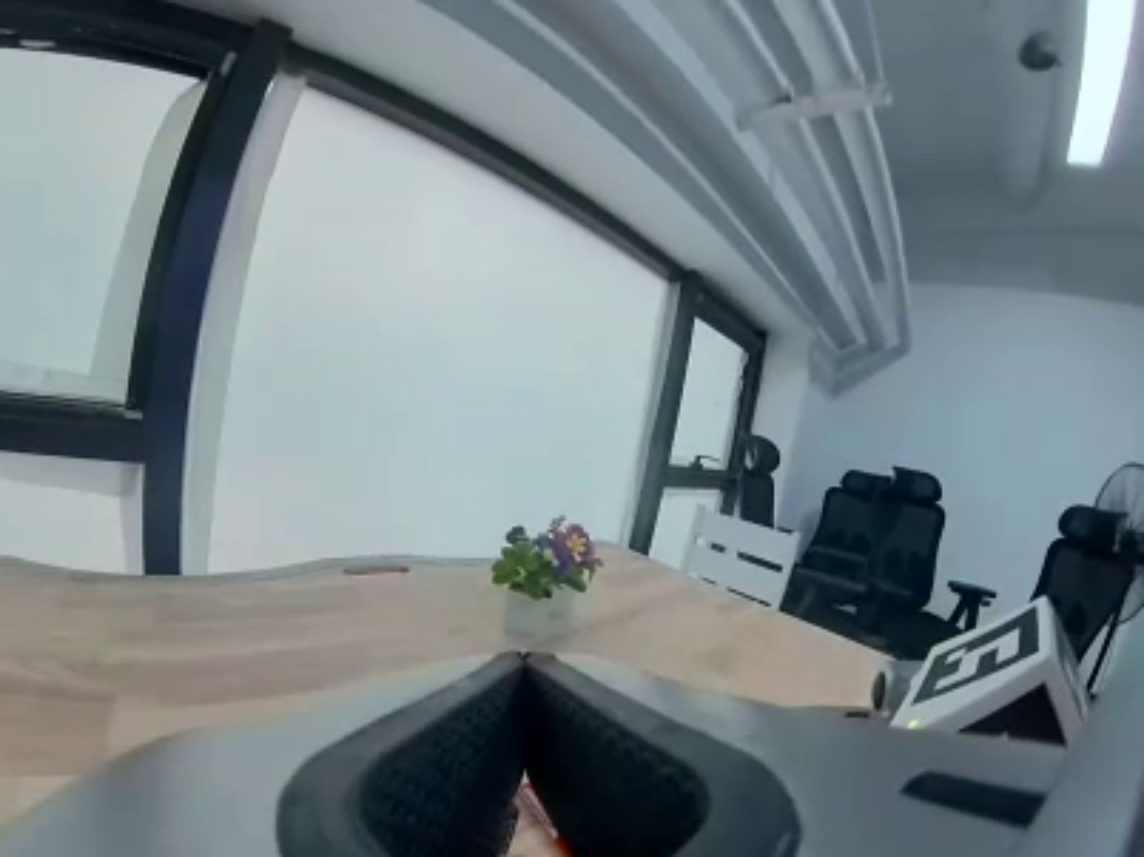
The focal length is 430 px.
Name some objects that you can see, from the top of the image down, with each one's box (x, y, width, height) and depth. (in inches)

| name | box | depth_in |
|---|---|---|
| black office chair | [734, 436, 46, 94] | 60.5 |
| black office chair | [783, 470, 108, 151] | 83.3 |
| white chair | [680, 510, 120, 99] | 49.5 |
| potted flower plant | [492, 518, 111, 123] | 22.0 |

